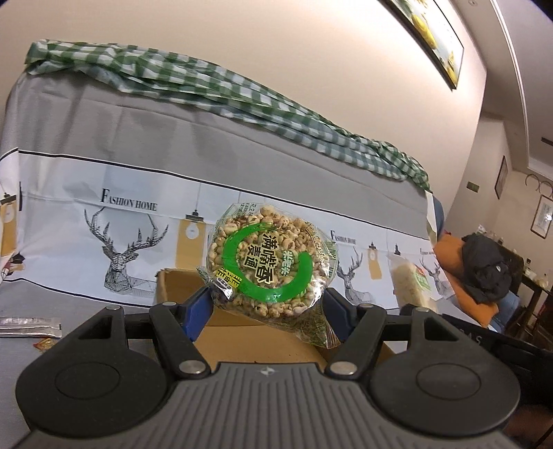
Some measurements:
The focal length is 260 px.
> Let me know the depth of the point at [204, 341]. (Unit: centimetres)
36.3
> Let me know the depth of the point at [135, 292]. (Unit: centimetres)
42.2
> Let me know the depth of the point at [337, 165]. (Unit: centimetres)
78.4
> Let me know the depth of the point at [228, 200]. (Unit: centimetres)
60.0
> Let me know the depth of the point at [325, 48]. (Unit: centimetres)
76.4
